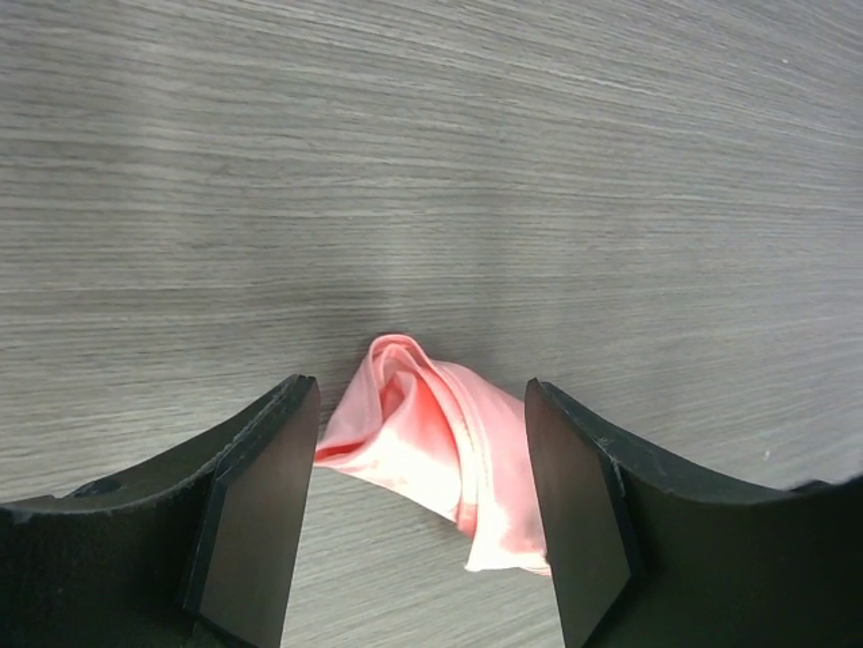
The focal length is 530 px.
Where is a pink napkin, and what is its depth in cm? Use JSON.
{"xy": [421, 428], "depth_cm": 20.0}
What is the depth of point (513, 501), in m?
0.226
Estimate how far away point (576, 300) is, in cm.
27.5
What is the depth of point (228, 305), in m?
0.190
